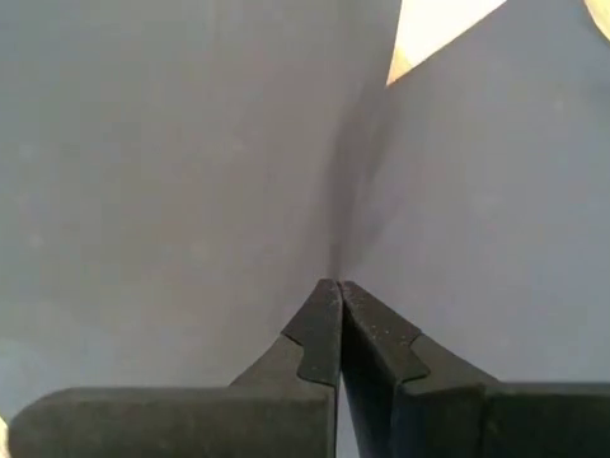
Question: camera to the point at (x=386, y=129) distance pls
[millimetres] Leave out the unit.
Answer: 178

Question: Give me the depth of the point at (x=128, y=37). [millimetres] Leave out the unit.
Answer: 175

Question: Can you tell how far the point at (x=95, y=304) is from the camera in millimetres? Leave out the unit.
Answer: 171

